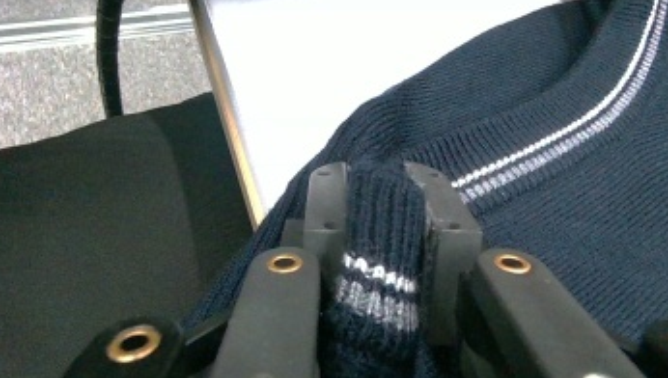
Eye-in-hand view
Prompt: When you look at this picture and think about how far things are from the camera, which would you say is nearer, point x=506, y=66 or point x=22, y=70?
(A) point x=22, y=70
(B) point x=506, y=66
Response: B

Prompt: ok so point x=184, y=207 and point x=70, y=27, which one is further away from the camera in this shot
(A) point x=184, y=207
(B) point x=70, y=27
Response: B

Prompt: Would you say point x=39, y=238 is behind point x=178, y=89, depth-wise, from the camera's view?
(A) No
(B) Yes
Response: A

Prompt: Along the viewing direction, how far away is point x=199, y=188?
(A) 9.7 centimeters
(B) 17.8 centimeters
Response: B

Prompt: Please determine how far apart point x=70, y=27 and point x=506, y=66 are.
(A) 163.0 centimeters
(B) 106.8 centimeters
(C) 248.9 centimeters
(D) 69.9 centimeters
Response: B

